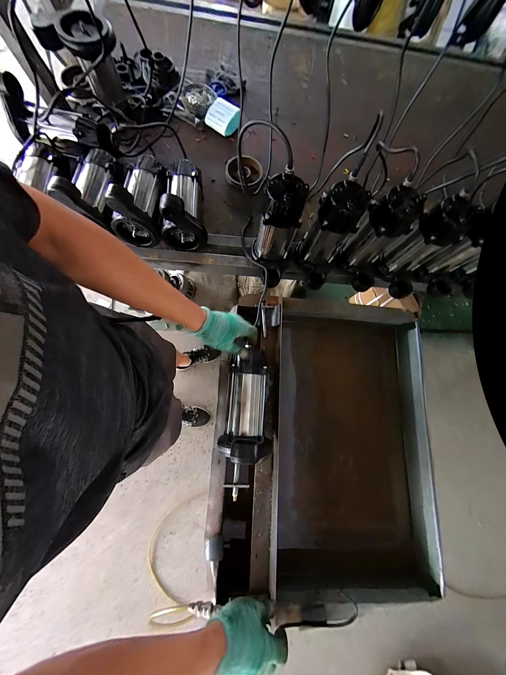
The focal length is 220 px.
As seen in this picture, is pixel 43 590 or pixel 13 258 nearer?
pixel 13 258

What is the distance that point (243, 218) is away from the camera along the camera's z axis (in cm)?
68.8

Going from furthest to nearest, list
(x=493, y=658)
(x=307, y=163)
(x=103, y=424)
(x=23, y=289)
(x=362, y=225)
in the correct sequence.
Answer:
1. (x=493, y=658)
2. (x=307, y=163)
3. (x=362, y=225)
4. (x=103, y=424)
5. (x=23, y=289)

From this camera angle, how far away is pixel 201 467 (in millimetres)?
1205

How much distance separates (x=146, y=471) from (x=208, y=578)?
840mm

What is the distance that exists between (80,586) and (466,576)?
1.934 metres

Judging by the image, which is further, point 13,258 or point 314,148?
point 314,148

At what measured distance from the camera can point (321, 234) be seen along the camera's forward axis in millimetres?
552

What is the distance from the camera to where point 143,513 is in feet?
3.722

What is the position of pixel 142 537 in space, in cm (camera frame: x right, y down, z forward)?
(-56.0, 101.3, 111.5)

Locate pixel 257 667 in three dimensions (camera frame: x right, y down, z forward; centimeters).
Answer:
(0.7, 49.6, 33.0)

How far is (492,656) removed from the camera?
110.9 cm

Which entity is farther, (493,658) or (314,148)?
(493,658)

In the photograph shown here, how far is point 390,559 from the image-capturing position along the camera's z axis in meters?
0.592

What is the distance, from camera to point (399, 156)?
0.798 meters

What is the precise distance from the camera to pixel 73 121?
616 millimetres

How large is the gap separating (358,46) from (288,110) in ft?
1.516

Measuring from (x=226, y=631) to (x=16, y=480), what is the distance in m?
0.393

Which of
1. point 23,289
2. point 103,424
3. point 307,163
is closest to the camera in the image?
point 23,289

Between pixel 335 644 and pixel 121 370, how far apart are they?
163.7 centimetres

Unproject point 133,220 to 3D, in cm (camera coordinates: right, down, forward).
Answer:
(-29.6, -29.0, 54.4)

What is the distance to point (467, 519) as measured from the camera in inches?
48.43

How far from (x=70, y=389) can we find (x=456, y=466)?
1.942 metres
